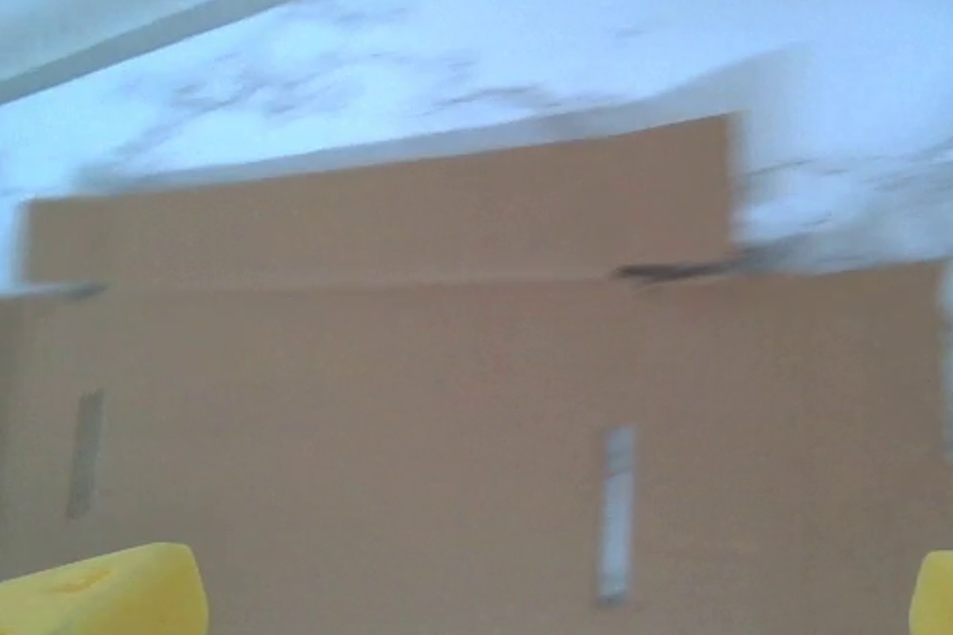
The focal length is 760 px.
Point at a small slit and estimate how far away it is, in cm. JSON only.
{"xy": [614, 537], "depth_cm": 25.2}
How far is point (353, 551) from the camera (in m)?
0.295
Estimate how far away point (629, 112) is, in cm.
27.6
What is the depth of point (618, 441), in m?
0.257
